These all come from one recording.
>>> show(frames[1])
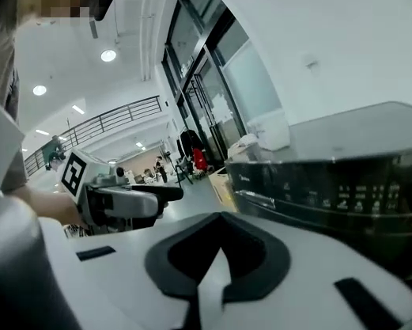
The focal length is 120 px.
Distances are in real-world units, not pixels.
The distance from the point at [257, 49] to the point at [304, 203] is 4.2 ft.
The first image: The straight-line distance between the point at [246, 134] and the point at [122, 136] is 15.6 ft.
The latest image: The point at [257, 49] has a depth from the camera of 2.4 ft.
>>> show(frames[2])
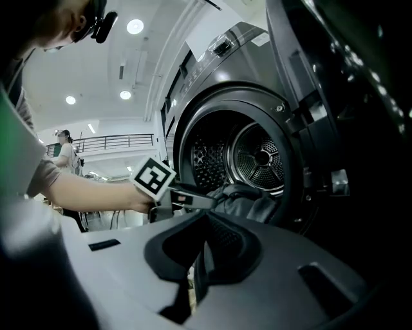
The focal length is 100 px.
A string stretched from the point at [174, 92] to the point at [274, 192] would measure 15.2 ft.
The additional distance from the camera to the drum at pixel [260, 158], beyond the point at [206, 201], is 1.2 ft.
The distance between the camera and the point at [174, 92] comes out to 11.2 ft.
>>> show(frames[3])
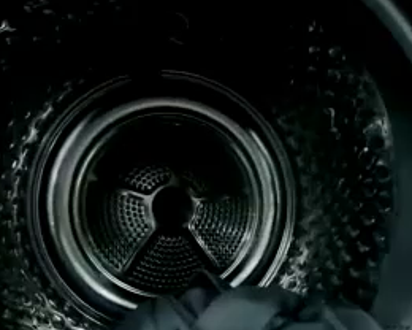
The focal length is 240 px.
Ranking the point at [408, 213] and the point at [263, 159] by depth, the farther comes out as the point at [263, 159].
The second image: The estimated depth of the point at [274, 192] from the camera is 1.7 ft.
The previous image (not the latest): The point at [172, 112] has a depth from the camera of 1.3 ft.
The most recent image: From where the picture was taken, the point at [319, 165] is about 1.5 ft away.
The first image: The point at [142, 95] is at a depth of 14.8 ft.
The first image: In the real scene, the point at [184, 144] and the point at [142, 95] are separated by 11.4 ft, point to point.
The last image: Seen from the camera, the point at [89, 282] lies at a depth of 1.5 ft.
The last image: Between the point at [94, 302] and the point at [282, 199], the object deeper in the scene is the point at [282, 199].
